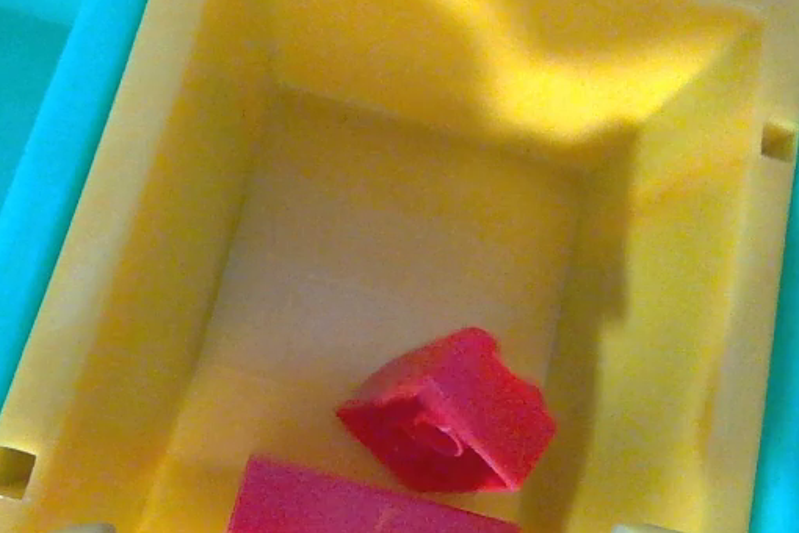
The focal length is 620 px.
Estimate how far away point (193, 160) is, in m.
0.121
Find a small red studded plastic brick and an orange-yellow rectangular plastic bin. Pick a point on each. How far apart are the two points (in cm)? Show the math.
Small red studded plastic brick: pixel (456, 425), depth: about 13.2 cm
Orange-yellow rectangular plastic bin: pixel (376, 148), depth: about 18.4 cm
Offset across the image: about 7.6 cm
Depth offset = 18.4 - 13.2 = 5.2 cm
Total distance = sqrt(offset across the image^2 + depth offset^2) = sqrt(7.6^2 + 5.2^2) = 9.2 cm
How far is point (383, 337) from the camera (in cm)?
17.5
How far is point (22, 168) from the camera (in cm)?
10.1
